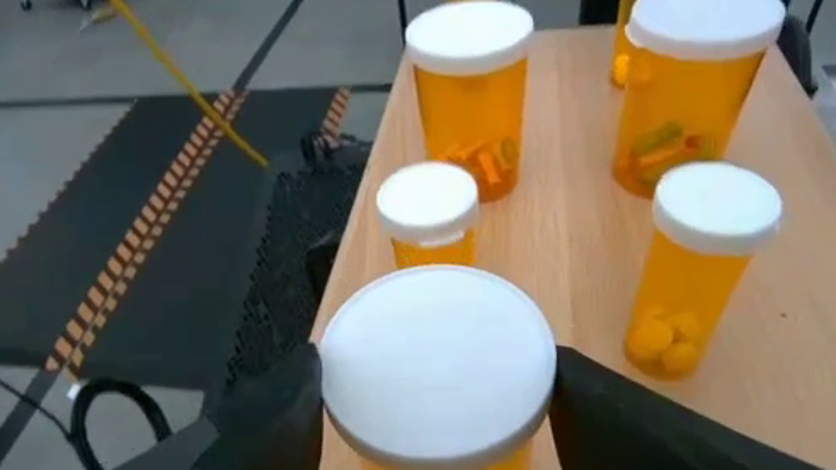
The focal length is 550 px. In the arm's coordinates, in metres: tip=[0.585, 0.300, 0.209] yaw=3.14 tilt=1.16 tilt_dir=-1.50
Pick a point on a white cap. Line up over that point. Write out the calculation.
White cap: at (346, 399)
Spot straight below the gripper: (435, 381)
Offset right in the picture ≈ -0.015 m
Offset up in the picture ≈ -0.010 m
Picture right, in the arm's axes = (cos(yaw), sin(yaw)) = (cos(3.14), sin(3.14)) = (-1.000, 0.002)
Picture up, in the arm's axes = (-sin(yaw), cos(yaw)) = (-0.002, -1.000)
Move = offset right × picture right + offset up × picture up = -0.015 × (-1.000, 0.002) + (-0.010) × (-0.002, -1.000) = (0.015, 0.010) m
New position = tip + move = (0.585, 0.300) + (0.015, 0.010) = (0.600, 0.310) m
Distance to move = √(0.015² + 0.010²) = 0.018 m
Lined up to begin with (within 0.02 m)? 0.018 < 0.02, so yes
